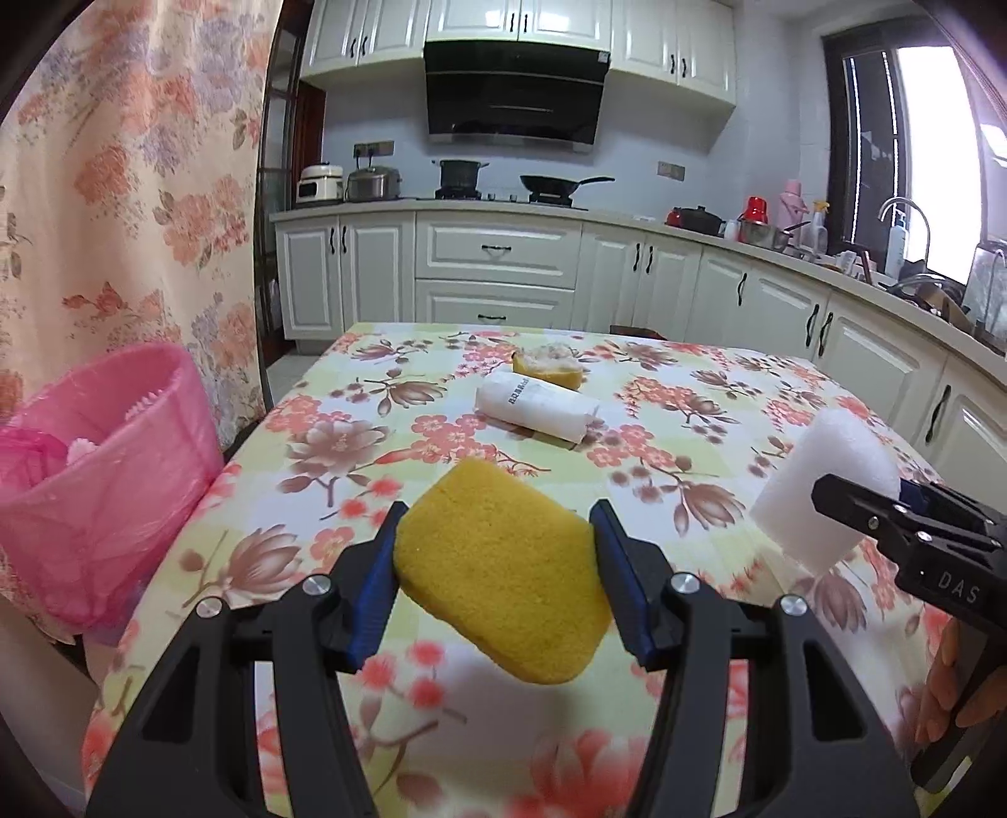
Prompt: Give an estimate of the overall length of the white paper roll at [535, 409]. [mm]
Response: approximately 94 millimeters

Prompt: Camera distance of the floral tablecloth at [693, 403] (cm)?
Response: approximately 36.7 centimeters

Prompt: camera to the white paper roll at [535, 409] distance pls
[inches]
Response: approximately 11.5 inches

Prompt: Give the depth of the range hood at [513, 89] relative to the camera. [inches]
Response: approximately 56.6 inches

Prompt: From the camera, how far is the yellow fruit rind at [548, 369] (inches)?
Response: approximately 13.7 inches

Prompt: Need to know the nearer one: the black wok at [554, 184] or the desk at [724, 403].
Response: the desk

